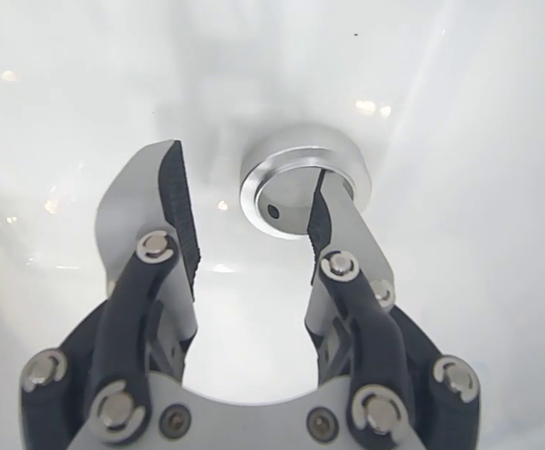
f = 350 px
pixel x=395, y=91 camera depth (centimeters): 11.5
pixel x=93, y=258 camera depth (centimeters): 17.8
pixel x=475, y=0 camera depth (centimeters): 9.3
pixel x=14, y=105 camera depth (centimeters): 11.2
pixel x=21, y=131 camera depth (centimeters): 11.9
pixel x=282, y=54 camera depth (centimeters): 10.3
